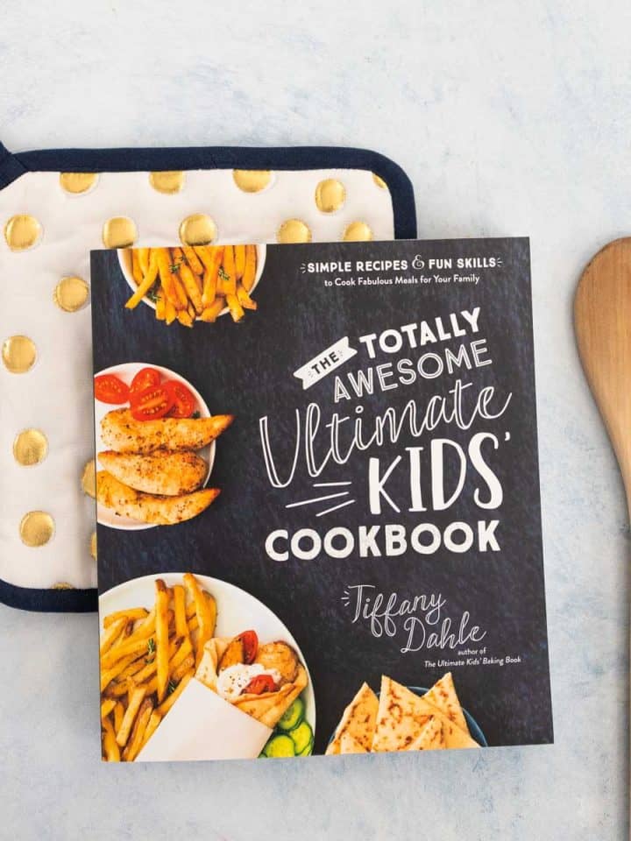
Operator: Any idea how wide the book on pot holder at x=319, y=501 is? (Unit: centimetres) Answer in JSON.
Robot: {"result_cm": 19.7}
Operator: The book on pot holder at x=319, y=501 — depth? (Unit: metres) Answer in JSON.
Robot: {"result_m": 0.533}
